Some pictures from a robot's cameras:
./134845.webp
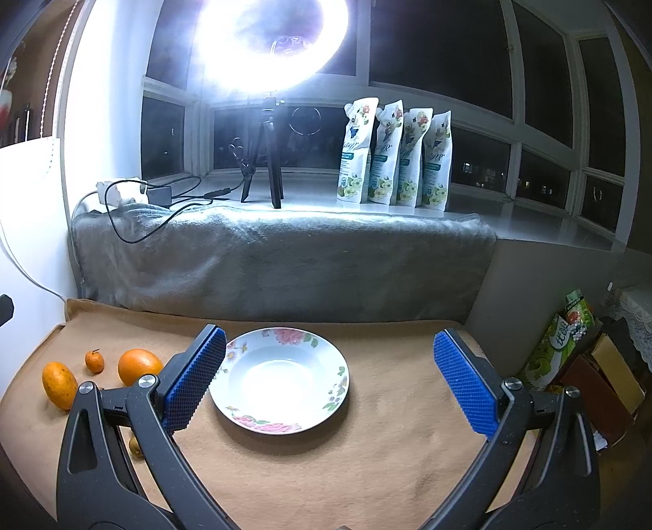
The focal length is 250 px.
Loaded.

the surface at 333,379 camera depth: 0.279 meters
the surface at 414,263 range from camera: 0.357 meters
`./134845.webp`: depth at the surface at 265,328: 0.368 meters
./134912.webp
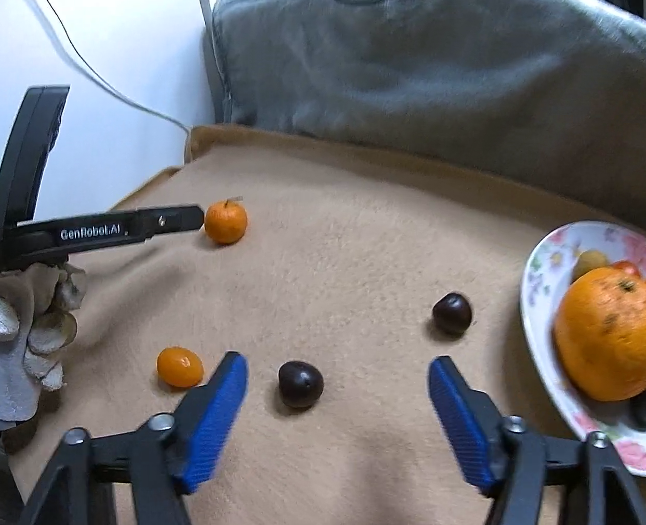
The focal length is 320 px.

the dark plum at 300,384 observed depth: 0.147 meters
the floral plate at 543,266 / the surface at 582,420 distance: 0.096 meters
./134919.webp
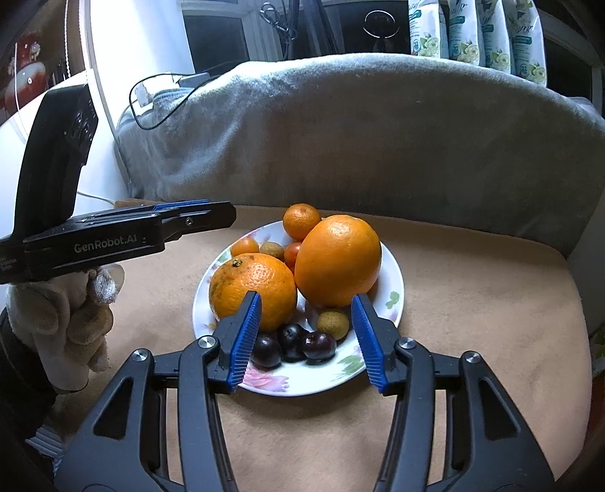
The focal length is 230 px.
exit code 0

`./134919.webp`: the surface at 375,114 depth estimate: 0.178 meters
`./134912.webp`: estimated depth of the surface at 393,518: 0.106 meters
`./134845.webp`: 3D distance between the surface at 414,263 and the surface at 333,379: 0.200 meters
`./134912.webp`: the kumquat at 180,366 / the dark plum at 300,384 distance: 0.072 meters
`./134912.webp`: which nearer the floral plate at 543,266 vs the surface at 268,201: the floral plate at 543,266
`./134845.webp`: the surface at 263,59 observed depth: 0.338 meters
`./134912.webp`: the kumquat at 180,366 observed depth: 0.163 meters
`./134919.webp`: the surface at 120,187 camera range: 0.419 meters
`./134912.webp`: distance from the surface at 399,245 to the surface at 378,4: 0.200 meters
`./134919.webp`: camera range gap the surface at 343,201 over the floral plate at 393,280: 0.077 meters
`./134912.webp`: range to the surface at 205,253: 0.254 meters
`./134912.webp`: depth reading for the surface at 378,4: 0.196 meters
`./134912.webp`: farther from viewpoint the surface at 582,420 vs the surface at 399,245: the surface at 399,245
